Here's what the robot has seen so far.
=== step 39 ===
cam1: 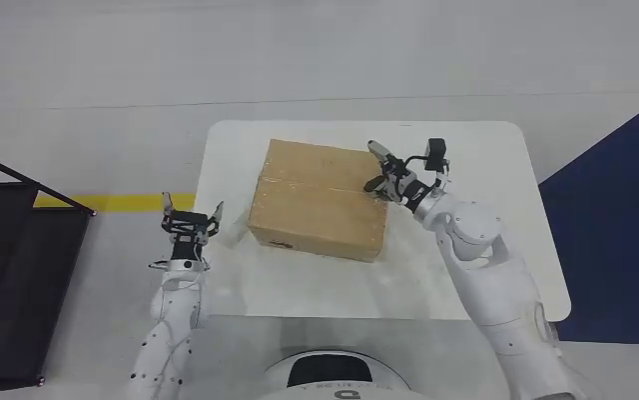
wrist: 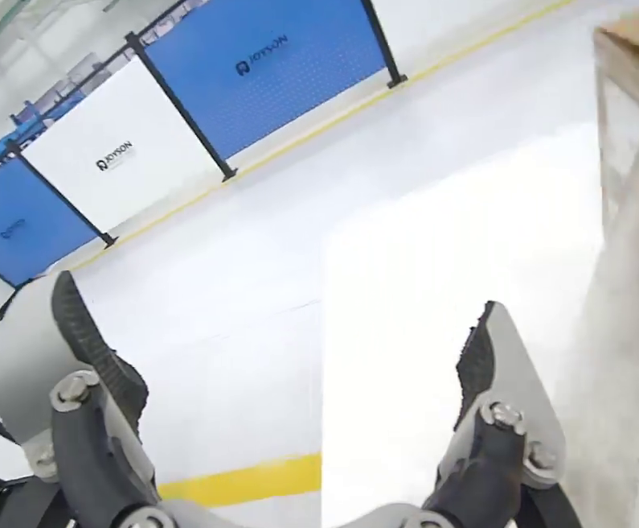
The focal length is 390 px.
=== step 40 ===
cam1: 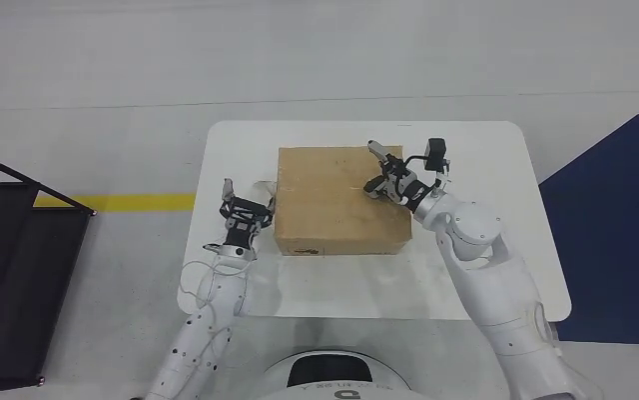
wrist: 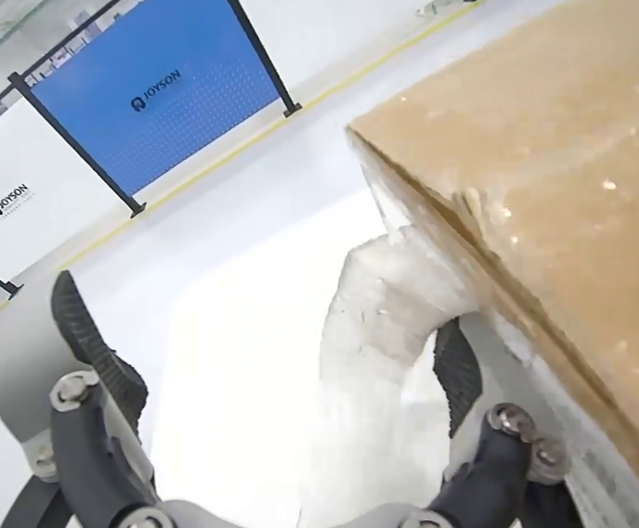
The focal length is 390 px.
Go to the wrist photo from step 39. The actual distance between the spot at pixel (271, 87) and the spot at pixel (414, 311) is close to 9.3 feet.
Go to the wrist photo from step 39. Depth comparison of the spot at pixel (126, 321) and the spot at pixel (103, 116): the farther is the spot at pixel (103, 116).
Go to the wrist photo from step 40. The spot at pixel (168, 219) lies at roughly 8.4 feet from the camera.
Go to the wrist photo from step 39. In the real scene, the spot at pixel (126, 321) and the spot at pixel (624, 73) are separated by 8.0 feet, point to point.
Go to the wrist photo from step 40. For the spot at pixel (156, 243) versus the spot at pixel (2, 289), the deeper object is the spot at pixel (2, 289).
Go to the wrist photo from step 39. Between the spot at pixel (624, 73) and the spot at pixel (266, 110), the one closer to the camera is the spot at pixel (624, 73).
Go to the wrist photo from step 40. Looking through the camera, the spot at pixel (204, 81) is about 8.7 feet away.
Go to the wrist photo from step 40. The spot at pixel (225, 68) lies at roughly 8.7 feet from the camera.
